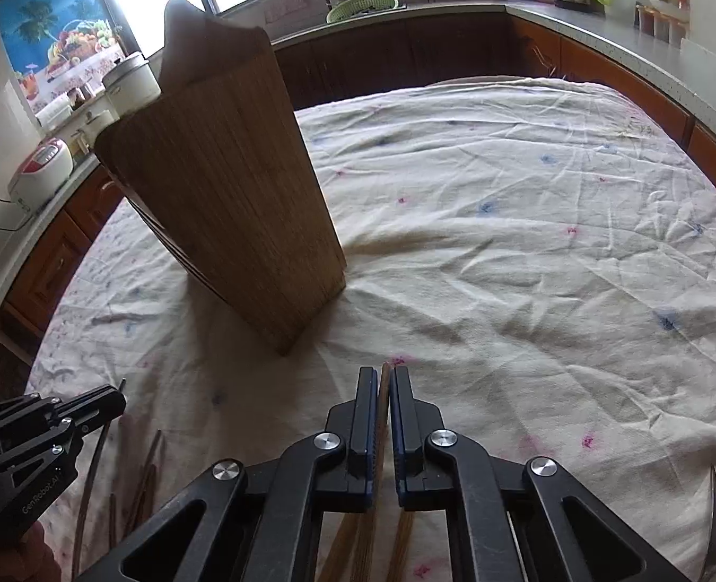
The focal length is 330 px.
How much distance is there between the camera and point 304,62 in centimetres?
98.8

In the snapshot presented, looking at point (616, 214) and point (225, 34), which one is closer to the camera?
point (225, 34)

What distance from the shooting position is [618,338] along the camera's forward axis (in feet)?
0.396

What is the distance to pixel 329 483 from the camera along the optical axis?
0.210 feet

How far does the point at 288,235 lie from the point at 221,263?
0.034m

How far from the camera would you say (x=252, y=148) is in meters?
0.109

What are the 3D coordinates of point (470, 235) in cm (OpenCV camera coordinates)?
(6.7, -3.3, 18.5)

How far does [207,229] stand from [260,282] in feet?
0.124

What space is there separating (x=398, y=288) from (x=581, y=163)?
0.184 m

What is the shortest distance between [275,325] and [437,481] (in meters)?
0.117

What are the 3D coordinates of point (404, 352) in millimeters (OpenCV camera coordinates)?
(22, 29, 154)

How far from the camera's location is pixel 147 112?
0.074 meters

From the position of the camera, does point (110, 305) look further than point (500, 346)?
Yes

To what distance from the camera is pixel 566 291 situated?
0.145 meters

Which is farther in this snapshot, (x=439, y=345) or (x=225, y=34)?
(x=439, y=345)

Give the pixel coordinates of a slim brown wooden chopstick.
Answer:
(384, 406)

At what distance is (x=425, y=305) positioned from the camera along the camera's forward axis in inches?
6.56

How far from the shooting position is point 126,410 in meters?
0.176
